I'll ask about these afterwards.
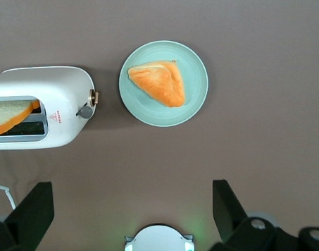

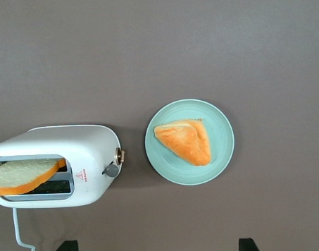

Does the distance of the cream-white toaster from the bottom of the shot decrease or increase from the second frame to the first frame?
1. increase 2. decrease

1

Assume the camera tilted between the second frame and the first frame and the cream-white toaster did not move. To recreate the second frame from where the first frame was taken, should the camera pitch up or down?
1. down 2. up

2

